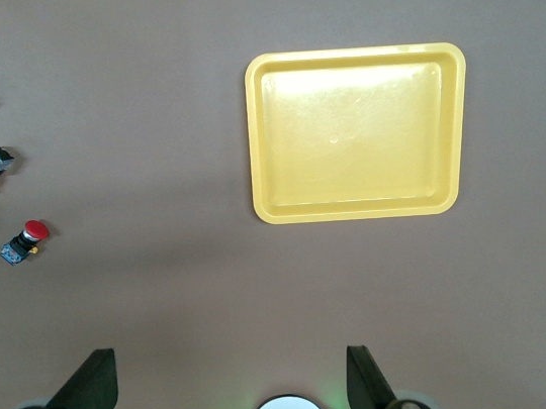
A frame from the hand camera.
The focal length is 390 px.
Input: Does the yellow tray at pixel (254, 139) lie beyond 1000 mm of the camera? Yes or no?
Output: No
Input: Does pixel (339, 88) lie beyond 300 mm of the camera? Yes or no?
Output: Yes
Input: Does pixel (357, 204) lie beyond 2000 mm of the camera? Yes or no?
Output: No
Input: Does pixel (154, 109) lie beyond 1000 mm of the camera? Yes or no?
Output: No
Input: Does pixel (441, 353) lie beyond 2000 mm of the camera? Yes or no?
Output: No
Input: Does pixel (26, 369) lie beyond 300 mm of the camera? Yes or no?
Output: Yes
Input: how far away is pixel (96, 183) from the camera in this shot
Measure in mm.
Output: 640
